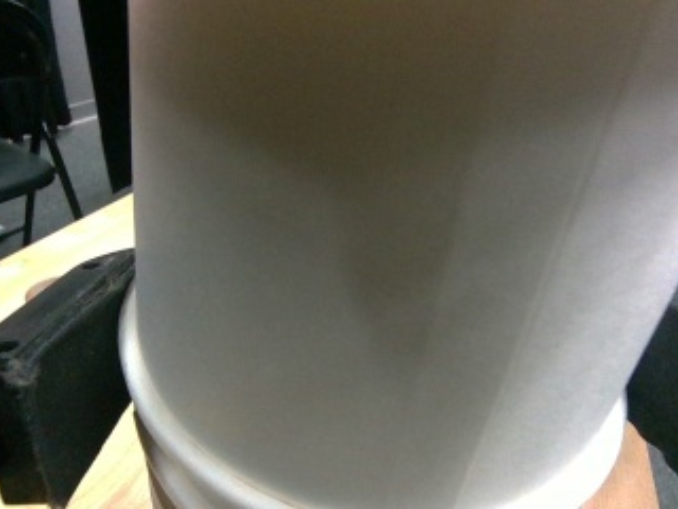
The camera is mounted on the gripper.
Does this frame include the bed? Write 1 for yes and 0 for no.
0

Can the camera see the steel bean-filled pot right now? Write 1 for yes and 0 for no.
0

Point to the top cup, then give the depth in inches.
(x=401, y=213), 1.5 inches

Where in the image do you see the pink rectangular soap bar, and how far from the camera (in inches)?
No pink rectangular soap bar in this image.

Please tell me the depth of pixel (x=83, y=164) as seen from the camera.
82.1 inches.

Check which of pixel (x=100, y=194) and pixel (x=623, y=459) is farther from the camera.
Pixel (x=100, y=194).

